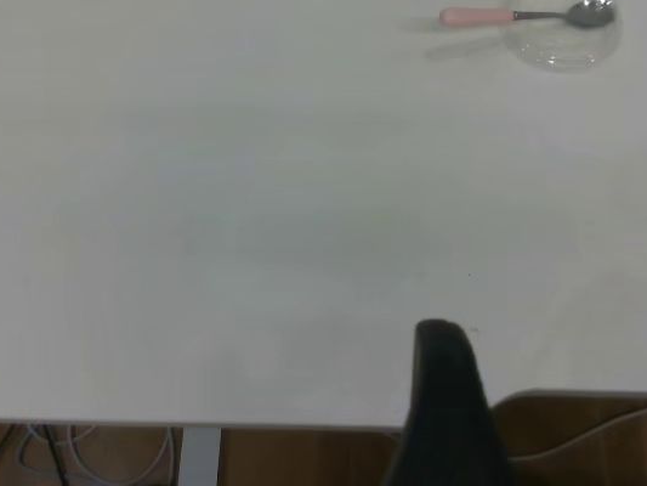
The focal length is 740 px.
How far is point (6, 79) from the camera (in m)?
0.552
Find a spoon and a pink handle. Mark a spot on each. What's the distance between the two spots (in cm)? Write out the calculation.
Spoon: pixel (589, 12), depth ~ 56.9 cm
Pink handle: pixel (452, 17), depth ~ 57.0 cm
Difference in the image plane ~ 10.3 cm
Depth difference = 57.0 - 56.9 = 0.1 cm
Straight-line distance = sqrt(difference in the image plane**2 + depth difference**2) = sqrt(10.3**2 + 0.1**2) = 10.3 cm
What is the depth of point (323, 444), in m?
1.217
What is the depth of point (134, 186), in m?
0.512
